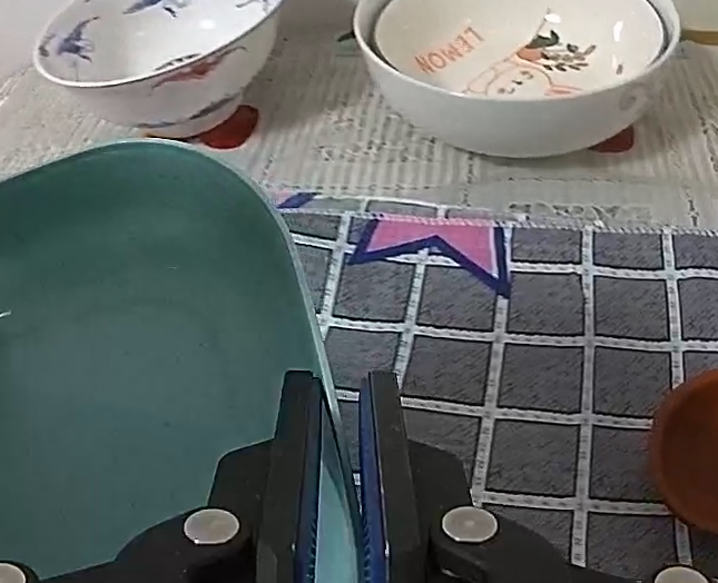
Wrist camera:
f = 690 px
depth reading for the spot at (x=129, y=195)	144 millimetres
deeper object, the spot at (x=551, y=25) vs the spot at (x=511, y=338)	The spot at (x=551, y=25)
farther from viewpoint the spot at (x=36, y=330) vs the spot at (x=188, y=580)	The spot at (x=36, y=330)
the spot at (x=433, y=200) distance from viewpoint	365 millimetres
d(the spot at (x=433, y=200), the spot at (x=541, y=167))	72 millimetres
distance camera to the spot at (x=541, y=167)	384 millimetres
